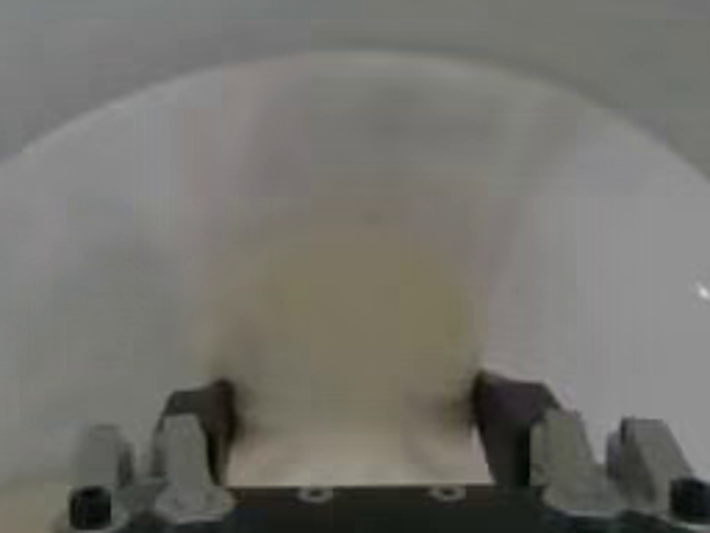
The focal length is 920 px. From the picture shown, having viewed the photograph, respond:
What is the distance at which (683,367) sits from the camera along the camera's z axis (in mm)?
273

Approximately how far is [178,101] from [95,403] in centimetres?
8.0

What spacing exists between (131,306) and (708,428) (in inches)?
6.76

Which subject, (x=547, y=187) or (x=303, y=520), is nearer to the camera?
(x=303, y=520)

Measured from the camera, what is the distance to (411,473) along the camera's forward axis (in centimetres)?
23.6

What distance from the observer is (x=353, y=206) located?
239mm

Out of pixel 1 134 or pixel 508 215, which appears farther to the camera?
pixel 508 215

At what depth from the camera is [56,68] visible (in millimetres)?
225

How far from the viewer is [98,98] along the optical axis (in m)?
0.229

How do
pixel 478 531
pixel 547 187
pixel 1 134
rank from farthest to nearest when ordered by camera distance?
pixel 547 187
pixel 1 134
pixel 478 531

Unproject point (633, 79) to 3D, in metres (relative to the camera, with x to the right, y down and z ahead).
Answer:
(0.081, -0.055, 0.267)

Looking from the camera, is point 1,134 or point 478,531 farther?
point 1,134

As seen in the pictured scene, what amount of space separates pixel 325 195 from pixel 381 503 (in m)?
0.093

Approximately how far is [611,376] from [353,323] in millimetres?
84

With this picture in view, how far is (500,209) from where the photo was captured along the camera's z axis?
0.250 metres

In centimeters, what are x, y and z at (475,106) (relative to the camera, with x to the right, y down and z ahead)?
(3.1, -4.2, 23.6)

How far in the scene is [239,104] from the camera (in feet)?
0.717

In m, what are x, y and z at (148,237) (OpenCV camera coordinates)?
(-0.052, -0.007, 0.227)

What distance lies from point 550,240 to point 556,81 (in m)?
0.046

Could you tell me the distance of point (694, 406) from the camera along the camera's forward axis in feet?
0.906

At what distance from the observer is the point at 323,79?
8.80 inches

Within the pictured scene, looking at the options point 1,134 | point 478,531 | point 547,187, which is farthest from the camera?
point 547,187
